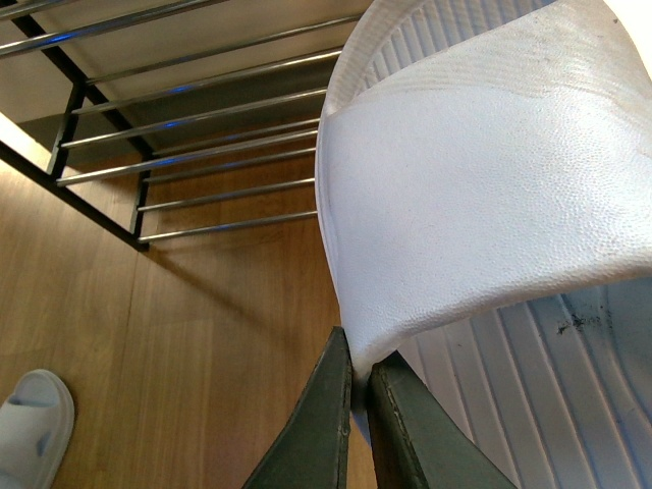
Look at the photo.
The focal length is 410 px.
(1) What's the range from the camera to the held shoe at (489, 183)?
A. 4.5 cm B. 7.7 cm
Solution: B. 7.7 cm
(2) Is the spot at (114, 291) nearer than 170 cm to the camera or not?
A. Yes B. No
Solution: A. Yes
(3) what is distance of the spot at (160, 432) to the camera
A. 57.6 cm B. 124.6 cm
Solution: A. 57.6 cm
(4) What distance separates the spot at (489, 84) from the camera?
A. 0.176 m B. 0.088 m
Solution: B. 0.088 m
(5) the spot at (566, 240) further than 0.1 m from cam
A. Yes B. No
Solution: B. No
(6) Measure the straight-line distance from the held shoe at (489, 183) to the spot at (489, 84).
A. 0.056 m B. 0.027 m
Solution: B. 0.027 m
